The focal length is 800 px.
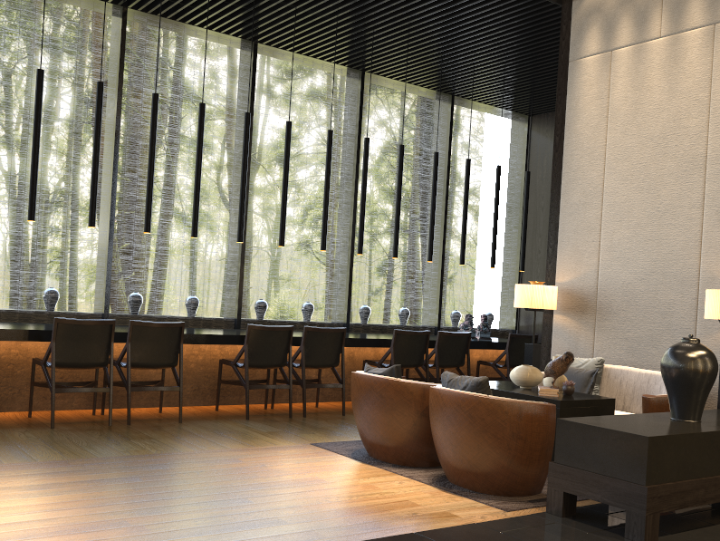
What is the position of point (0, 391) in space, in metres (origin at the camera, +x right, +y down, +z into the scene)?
(-2.93, 0.98, 6.57)

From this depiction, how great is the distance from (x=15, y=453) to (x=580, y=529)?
11.3ft

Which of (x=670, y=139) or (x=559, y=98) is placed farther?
(x=559, y=98)

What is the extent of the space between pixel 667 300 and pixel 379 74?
518 cm

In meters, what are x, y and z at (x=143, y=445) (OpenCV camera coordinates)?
(-1.50, 1.21, 5.53)

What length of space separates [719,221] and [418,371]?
339 centimetres

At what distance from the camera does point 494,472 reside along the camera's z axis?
4553 millimetres

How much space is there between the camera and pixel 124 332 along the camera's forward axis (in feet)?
22.4

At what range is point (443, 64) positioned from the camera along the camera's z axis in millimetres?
9644

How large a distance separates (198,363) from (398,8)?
391 centimetres

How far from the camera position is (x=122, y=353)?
6.46 m

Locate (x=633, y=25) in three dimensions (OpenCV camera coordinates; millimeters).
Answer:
(2316, -2067, 6814)

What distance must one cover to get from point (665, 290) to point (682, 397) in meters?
2.09

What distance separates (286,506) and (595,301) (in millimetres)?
3805

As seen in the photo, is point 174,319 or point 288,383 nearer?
point 288,383

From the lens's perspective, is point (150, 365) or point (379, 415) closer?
point (379, 415)

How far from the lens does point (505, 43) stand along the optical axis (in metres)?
8.65

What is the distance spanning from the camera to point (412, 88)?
1070 centimetres

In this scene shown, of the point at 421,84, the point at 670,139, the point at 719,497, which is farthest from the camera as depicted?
the point at 421,84

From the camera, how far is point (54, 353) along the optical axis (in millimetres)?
6062

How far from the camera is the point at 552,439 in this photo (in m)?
4.68

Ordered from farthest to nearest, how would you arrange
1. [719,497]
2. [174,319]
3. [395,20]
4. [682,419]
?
[174,319]
[395,20]
[682,419]
[719,497]

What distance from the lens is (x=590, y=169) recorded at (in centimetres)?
706
